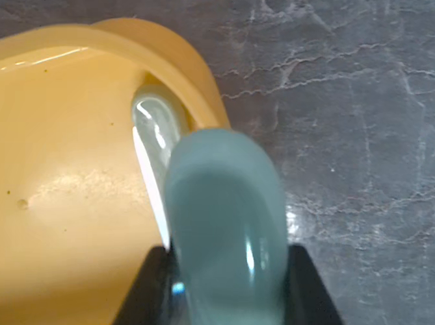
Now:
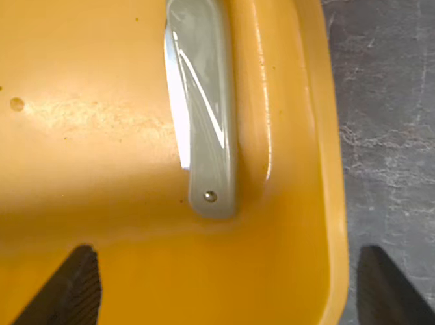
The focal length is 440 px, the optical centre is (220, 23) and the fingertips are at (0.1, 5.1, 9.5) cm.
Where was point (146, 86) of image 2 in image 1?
[127, 180]
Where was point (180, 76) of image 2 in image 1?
[151, 171]
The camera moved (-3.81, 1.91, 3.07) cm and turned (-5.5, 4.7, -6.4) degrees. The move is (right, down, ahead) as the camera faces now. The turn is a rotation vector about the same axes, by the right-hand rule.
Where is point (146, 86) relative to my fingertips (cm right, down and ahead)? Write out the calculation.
Match in image 1: (127, 180)
Lens distortion: small
With the camera's turn undone = (127, 180) rotated by (5.5, -4.7, 6.4) degrees = (77, 124)
Shift in x = 77 − 146 = -69 px
Pixels from centre = 77 − 220 = -143 px
Depth = (focal length × move right − pixels from centre × move ahead) ÷ shift = (440 × (-3.81) − (-143) × 3.07) ÷ (-69) = (-1676.4 − (-439.01)) ÷ (-69) = -1237.39 ÷ (-69) = 17.9 cm
Right of the camera ≈ -3.0 cm
Down from the camera ≈ 2.4 cm
From the fingertips = (right, down, depth) − fingertips = (-3.0, 2.4, 17.9) − (0.1, 5.1, 9.5) = (-3.1, -2.7, 8.4) cm
Would the fingertips close on that exact spot? no
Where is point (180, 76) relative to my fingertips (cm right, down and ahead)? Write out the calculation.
Match in image 1: (151, 171)
Lens distortion: small
With the camera's turn undone = (151, 171) rotated by (5.5, -4.7, 6.4) degrees = (102, 117)
Shift in x = 102 − 180 = -78 px
Pixels from centre = 102 − 220 = -118 px
Depth = (focal length × move right − pixels from centre × move ahead) ÷ shift = (440 × (-3.81) − (-118) × 3.07) ÷ (-78) = (-1676.4 − (-362.26)) ÷ (-78) = -1314.14 ÷ (-78) = 16.8 cm
Right of the camera = (x − centre x) × depth ÷ focal length = (180 − 220) × 16.8 ÷ 440 = -1.5 cm
Down from the camera = (y − centre y) × depth ÷ focal length = (76 − 23) × 16.8 ÷ 440 = 2.0 cm
From the fingertips = (right, down, depth) − fingertips = (-1.5, 2.0, 16.8) − (0.1, 5.1, 9.5) = (-1.6, -3.1, 7.3) cm
Would the fingertips close on that exact spot? no
